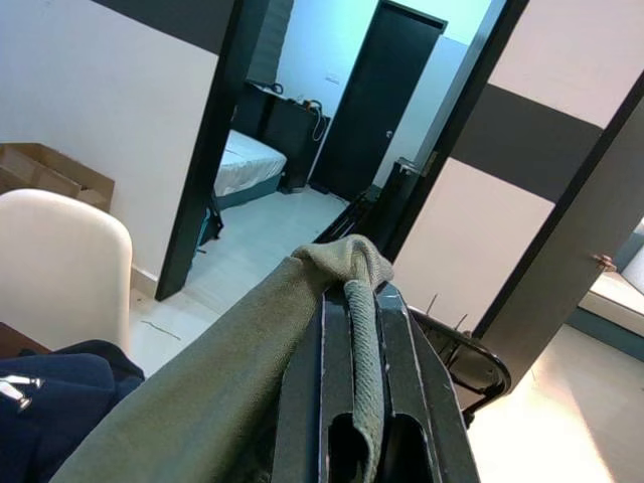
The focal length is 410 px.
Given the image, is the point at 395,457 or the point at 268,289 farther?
the point at 268,289

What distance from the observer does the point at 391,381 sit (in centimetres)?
6.9

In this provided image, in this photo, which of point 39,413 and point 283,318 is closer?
point 283,318

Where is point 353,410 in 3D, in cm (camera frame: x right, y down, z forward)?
(0.5, 2.7, 6.3)

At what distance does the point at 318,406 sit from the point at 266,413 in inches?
0.88

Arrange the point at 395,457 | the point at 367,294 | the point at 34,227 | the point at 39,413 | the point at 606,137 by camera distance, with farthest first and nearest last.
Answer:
the point at 606,137 > the point at 34,227 > the point at 39,413 > the point at 367,294 > the point at 395,457

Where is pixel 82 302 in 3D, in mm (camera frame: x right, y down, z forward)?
(-368, 98, 616)

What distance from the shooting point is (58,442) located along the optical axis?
0.997 feet

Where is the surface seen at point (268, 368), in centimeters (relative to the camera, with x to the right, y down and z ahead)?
(-1.2, 2.8, 8.8)

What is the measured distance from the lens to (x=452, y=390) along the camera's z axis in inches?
2.80

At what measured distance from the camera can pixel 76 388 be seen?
1.106 feet

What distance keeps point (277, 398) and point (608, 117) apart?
51.27 inches

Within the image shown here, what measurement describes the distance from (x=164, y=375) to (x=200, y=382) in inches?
0.43

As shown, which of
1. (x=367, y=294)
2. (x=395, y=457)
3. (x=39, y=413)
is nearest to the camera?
(x=395, y=457)

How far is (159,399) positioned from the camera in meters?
0.088

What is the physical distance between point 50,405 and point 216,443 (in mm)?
316

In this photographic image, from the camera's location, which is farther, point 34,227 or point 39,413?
point 34,227

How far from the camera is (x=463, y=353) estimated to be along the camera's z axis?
0.958 m

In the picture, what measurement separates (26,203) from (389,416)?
731 mm

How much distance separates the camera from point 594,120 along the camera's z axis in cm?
108.6

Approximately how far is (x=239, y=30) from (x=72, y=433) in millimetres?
1252

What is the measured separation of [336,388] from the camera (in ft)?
0.219

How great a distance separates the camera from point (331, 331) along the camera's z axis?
7.9 centimetres
